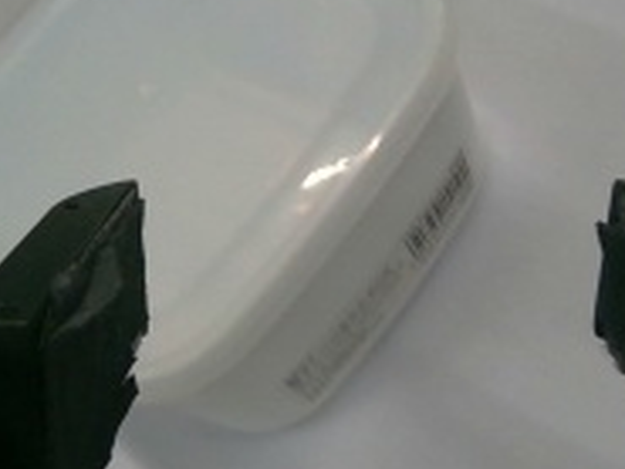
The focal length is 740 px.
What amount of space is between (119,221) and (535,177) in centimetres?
13.6

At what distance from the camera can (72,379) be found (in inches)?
2.90

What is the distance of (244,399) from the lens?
0.166 meters

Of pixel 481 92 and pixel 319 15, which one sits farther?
pixel 481 92

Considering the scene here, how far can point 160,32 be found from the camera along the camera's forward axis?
17.8 centimetres

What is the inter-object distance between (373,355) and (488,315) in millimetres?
31

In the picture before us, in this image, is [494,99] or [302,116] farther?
[494,99]

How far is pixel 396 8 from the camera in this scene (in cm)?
15.1

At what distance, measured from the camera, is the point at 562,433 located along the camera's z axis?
16.8 centimetres

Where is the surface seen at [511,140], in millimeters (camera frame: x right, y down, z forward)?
(55, -27, 204)

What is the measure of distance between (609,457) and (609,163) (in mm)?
74

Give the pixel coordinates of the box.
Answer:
[211, 140]

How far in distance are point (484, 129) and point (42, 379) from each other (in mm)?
164

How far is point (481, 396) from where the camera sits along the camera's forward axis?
17.8 centimetres

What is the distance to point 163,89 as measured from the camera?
16.9cm

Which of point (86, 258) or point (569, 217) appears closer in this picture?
point (86, 258)

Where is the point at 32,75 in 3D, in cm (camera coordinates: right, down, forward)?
(-7.4, -4.2, 19.2)

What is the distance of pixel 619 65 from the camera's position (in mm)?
200
